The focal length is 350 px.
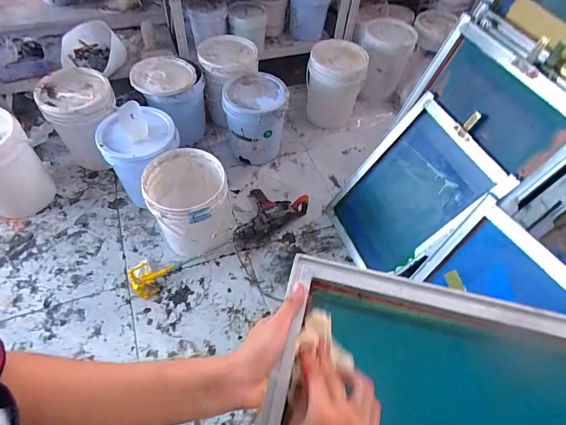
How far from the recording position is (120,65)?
202.7 cm

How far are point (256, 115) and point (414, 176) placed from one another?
29.00 inches

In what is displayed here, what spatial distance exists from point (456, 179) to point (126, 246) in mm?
1396

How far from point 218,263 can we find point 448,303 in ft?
4.182

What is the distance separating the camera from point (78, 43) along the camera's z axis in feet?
6.392

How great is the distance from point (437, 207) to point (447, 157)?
181mm

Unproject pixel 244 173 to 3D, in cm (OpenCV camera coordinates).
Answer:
(-20.8, -20.8, 187.8)

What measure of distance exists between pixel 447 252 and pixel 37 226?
1.727m

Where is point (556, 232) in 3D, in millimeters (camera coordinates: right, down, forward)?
(1306, 94, 1667)

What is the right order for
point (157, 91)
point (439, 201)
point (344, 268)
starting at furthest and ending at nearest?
1. point (157, 91)
2. point (439, 201)
3. point (344, 268)

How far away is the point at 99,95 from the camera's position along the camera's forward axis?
164.2cm

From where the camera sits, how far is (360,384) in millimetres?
348

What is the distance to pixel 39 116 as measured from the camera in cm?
199.2

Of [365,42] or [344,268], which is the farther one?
[365,42]

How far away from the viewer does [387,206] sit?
4.749 feet

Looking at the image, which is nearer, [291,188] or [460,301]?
[460,301]

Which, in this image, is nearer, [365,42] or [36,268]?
[36,268]

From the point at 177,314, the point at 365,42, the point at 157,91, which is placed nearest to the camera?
the point at 177,314

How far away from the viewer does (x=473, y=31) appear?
1038mm

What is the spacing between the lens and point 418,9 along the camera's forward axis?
6.870ft

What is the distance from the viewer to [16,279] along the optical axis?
1.459 m

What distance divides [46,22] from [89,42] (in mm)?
381

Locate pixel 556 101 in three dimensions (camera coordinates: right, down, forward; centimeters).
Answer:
(74.0, -30.1, 94.7)
